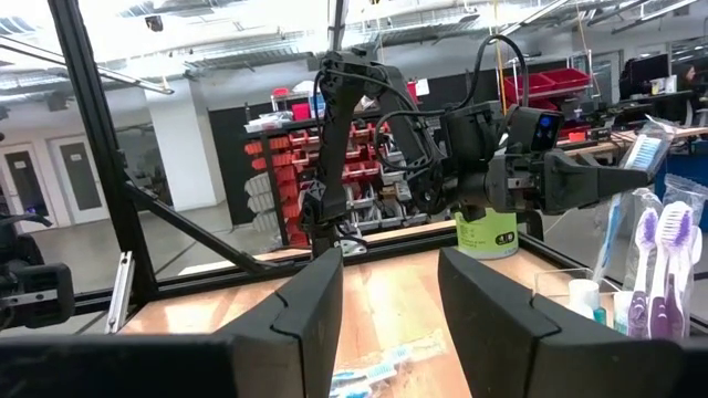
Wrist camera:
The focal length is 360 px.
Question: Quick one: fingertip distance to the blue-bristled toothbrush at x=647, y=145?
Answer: I estimate 32.3 centimeters.

